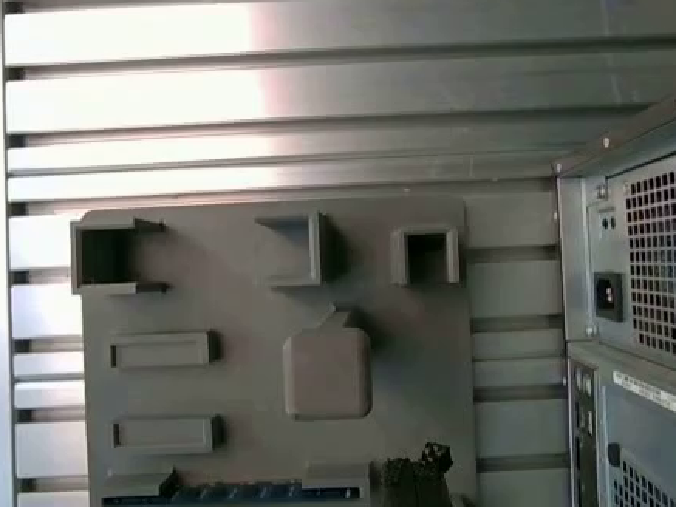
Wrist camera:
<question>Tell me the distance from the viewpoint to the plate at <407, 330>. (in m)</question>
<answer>0.345</answer>
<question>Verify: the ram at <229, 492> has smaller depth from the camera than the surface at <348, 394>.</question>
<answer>No</answer>
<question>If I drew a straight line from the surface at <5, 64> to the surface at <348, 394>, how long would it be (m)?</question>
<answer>0.304</answer>
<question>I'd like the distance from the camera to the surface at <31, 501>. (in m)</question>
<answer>0.362</answer>
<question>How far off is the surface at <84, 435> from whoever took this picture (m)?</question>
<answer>0.360</answer>
